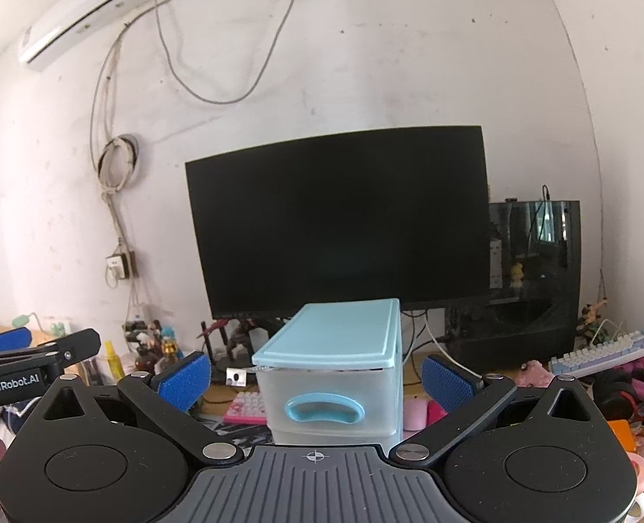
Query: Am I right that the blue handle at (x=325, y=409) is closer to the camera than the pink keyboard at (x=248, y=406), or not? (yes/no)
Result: yes
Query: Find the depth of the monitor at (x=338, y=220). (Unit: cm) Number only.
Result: 60.2
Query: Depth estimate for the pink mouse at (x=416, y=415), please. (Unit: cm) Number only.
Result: 60.0
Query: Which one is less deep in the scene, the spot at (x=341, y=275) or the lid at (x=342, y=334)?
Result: lid at (x=342, y=334)
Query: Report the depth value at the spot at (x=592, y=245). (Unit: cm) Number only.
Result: 79.7
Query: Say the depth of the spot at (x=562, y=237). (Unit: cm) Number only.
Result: 65.5
